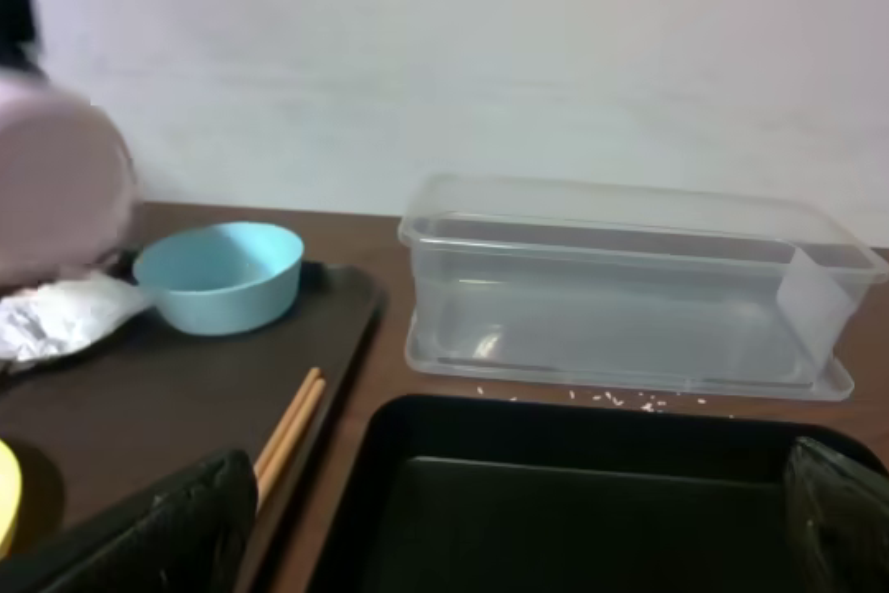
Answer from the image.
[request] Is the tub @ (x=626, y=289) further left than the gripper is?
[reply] Nope.
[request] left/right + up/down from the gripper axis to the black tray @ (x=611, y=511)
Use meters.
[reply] It's 0.056 m to the right and 0.155 m down in the gripper's frame.
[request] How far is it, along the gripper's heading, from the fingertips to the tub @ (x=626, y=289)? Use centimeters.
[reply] The tub @ (x=626, y=289): 27.0 cm.
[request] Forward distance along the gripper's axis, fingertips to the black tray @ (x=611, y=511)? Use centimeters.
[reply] Approx. 14.2 cm.
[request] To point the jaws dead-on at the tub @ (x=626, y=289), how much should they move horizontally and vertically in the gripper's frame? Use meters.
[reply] To center the tub @ (x=626, y=289) on the tool axis, the gripper moves 0.081 m to the right and 0.080 m down.
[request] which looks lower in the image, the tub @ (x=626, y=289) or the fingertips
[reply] The fingertips are lower in the image.
